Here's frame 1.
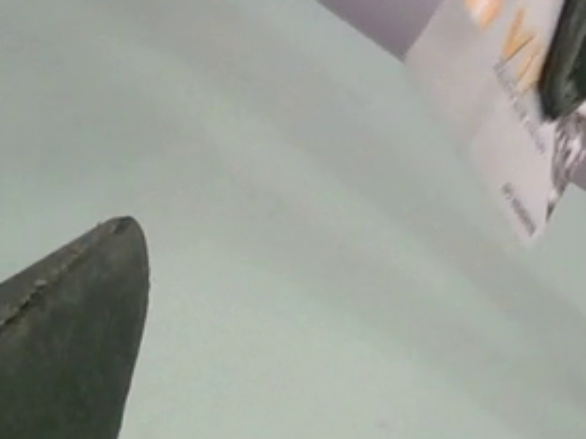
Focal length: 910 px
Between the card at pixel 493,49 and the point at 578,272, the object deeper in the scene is the point at 578,272.
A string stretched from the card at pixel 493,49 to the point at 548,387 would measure 36.9 centimetres.
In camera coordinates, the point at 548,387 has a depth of 52.9 centimetres.
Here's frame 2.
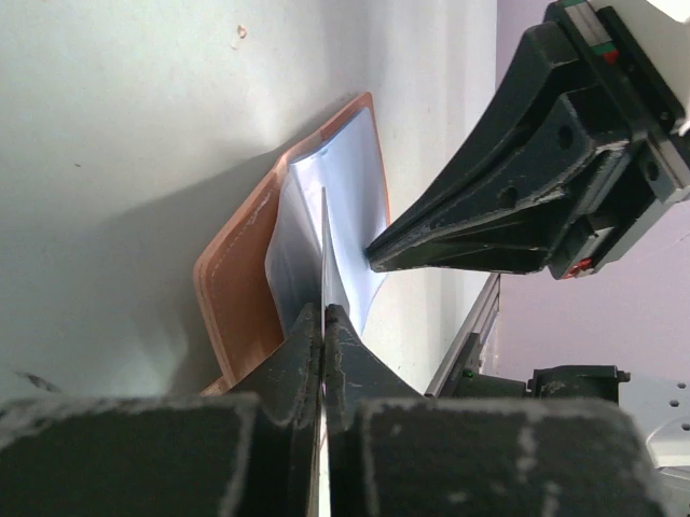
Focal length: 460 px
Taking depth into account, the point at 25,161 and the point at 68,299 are 3.1 centimetres apart.
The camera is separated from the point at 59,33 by 9.5 centimetres.
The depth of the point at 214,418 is 3.2 centimetres.
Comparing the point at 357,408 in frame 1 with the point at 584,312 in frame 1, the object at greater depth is the point at 584,312 in frame 1.
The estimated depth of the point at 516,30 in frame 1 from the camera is 20.8 centimetres.
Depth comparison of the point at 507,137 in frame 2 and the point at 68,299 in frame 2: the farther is the point at 507,137 in frame 2.
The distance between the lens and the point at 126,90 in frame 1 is 58.2 centimetres.
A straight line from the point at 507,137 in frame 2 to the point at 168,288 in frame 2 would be 13.0 centimetres long.
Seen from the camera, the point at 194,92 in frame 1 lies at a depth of 61.1 centimetres.
